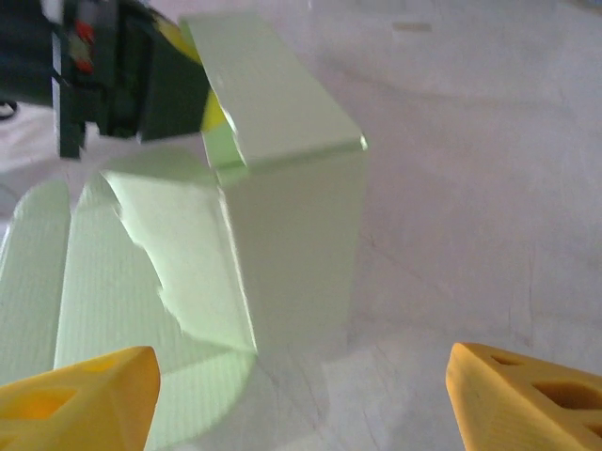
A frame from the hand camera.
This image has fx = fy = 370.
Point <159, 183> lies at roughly 0.105 meters from the camera.
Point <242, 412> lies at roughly 0.193 meters from the camera.
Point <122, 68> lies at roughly 0.183 meters from the camera.
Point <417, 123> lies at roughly 0.290 meters from the camera.
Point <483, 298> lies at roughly 0.203 meters from the camera.
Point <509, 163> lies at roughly 0.251 meters from the camera.
